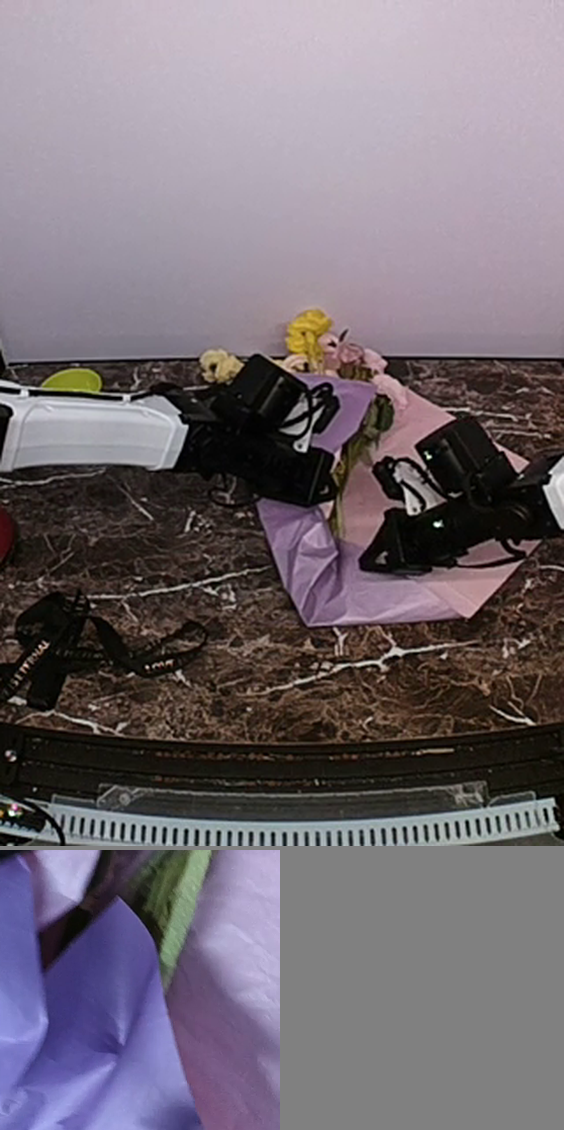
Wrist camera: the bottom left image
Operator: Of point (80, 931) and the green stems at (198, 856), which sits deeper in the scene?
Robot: Point (80, 931).
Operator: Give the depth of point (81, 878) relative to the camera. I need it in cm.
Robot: About 9.7 cm.
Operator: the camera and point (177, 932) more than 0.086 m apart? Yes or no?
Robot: Yes.
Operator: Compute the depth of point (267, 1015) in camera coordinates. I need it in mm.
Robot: About 125 mm.
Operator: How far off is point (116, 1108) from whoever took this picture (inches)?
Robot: About 5.8 in.
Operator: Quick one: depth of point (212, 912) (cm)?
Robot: About 13.5 cm.
